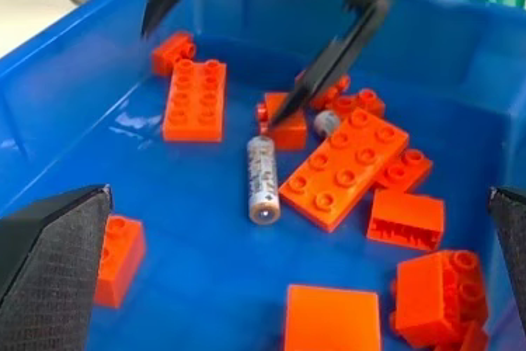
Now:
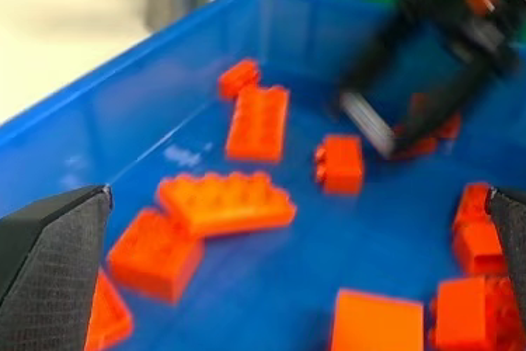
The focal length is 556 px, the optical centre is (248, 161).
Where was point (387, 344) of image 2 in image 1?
[344, 340]
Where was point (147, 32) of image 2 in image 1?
[72, 6]
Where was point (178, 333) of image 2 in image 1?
[122, 342]
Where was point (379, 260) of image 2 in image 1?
[331, 241]
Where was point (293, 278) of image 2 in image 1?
[242, 269]
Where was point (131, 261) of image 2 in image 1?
hidden
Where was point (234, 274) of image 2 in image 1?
[179, 270]
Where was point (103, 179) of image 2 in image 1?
[28, 175]
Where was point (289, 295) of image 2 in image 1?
[239, 288]
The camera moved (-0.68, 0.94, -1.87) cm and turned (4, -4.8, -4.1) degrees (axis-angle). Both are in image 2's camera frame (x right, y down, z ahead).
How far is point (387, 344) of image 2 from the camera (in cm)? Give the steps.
Match in image 1: (344, 340)
Lens distortion: small
Corrected for the turn = (344, 340) rotated by (-4, 4.8, 4.1) degrees = (381, 396)
Parallax in y = 396 - 344 = 52 px
Pixels from centre = 396 - 161 = 235 px
Depth = (focal length * move down - pixels from centre * move ahead) / parallax = (556 * 0.94 - 235 * (-1.87)) / 52 = (522.64 - (-439.45)) / 52 = 962.09 / 52 = 18.5 cm
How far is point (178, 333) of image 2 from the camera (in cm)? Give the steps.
Match in image 1: (122, 342)
Lens distortion: small
Corrected for the turn = (122, 342) rotated by (-4, 4.8, 4.1) degrees = (154, 375)
Parallax in y = 375 - 333 = 42 px
Pixels from centre = 375 - 161 = 214 px
Depth = (focal length * move down - pixels from centre * move ahead) / parallax = (556 * 0.94 - 214 * (-1.87)) / 42 = (522.64 - (-400.18)) / 42 = 922.82 / 42 = 22.0 cm
